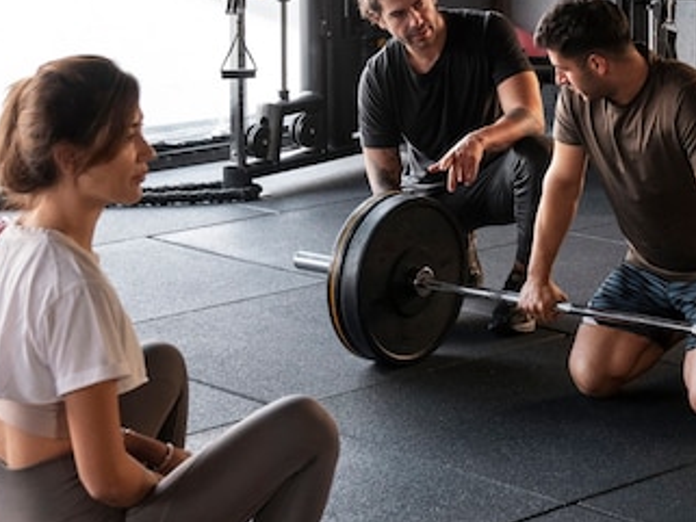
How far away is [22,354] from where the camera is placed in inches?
85.5

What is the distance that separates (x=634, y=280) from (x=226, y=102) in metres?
3.30

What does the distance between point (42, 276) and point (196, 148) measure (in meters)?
4.60

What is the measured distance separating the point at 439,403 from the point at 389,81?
91 centimetres

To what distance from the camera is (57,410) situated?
222cm

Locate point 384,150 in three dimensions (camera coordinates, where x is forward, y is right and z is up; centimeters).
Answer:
(449, 9, 26)

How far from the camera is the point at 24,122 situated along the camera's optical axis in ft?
7.22

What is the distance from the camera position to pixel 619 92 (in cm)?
363

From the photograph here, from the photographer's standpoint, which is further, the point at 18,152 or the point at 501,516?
the point at 501,516

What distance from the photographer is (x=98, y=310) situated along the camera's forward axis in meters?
2.17

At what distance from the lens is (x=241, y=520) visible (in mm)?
2330

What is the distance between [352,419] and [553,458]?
471 mm

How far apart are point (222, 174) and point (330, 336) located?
2089 millimetres

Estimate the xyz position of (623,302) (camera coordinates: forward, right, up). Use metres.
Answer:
(3.90, 0.57, -0.09)

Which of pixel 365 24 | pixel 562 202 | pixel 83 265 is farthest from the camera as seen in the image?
pixel 365 24

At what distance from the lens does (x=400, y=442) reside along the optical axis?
365 cm

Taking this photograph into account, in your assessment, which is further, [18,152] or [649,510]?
[649,510]

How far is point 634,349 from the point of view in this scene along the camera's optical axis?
3876 millimetres

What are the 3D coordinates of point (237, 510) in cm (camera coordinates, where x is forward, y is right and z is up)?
(231, -13, -30)

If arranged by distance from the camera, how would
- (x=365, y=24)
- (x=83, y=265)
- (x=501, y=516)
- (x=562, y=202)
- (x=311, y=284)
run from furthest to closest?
(x=365, y=24)
(x=311, y=284)
(x=562, y=202)
(x=501, y=516)
(x=83, y=265)

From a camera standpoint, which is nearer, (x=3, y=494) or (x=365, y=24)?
(x=3, y=494)

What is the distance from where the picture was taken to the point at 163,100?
6.79 m

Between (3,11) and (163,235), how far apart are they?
43.4 inches
